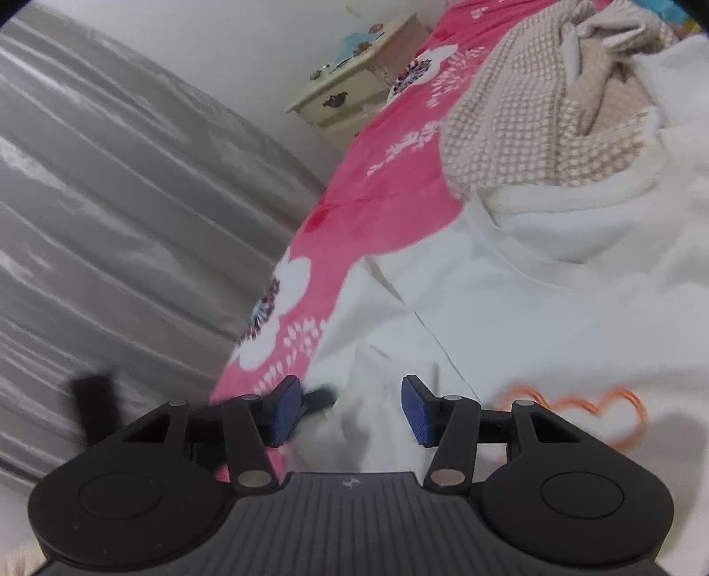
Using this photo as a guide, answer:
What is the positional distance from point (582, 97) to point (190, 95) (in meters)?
1.315

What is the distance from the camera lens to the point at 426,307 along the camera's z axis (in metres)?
0.308

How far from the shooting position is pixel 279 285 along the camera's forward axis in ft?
1.799

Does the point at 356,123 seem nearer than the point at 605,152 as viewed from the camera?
No

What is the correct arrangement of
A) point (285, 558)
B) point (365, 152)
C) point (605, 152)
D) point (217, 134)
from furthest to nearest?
1. point (217, 134)
2. point (365, 152)
3. point (605, 152)
4. point (285, 558)

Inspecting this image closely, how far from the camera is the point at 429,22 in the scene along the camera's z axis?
821 mm

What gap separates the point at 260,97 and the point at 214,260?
705 millimetres

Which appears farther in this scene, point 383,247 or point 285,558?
point 383,247

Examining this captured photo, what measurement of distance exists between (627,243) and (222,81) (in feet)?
4.701

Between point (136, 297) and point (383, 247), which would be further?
point (136, 297)

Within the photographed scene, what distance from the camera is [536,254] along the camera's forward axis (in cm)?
23.7

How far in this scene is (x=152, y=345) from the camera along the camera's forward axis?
3.451 ft

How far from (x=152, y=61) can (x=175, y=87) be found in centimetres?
18.9

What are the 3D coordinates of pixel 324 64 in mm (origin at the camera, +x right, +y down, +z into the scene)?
(-109, -953, 1087)

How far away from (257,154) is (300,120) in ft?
0.816

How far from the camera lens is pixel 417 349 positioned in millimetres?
292

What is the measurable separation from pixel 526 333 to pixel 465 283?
81 millimetres

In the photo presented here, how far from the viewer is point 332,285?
0.453 metres

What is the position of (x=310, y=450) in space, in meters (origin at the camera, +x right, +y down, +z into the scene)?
(-0.043, 0.159, 0.315)

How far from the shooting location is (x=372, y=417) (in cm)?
28.9

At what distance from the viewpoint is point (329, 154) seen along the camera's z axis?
131.9cm

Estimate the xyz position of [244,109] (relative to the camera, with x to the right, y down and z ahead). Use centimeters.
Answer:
(-44.7, -78.9, 115.6)

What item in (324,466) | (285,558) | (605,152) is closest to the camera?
(285,558)
